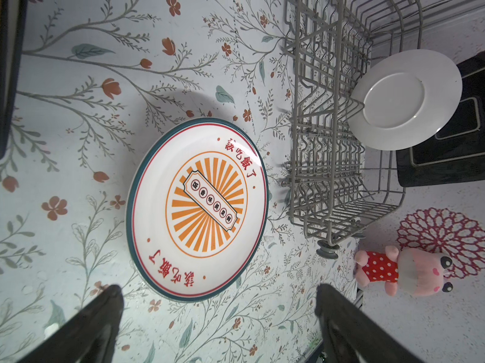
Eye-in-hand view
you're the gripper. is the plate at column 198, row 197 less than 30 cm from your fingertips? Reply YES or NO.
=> YES
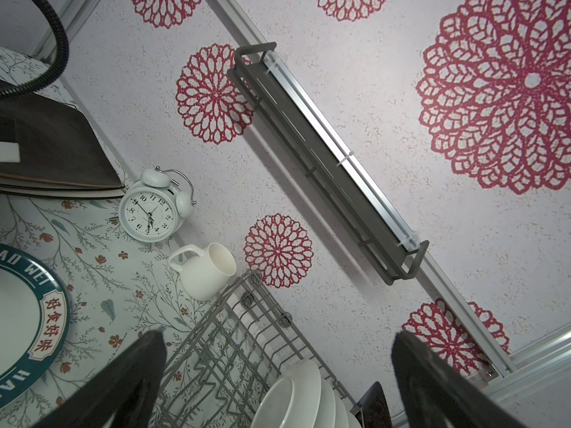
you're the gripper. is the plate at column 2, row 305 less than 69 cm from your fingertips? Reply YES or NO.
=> YES
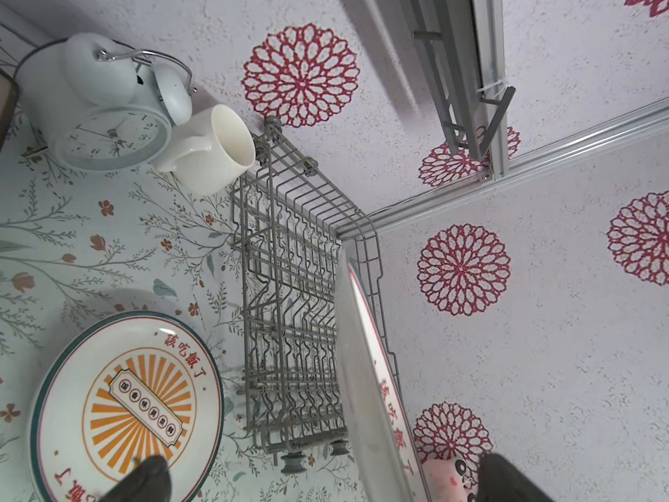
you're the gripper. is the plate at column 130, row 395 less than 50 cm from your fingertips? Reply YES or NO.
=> YES
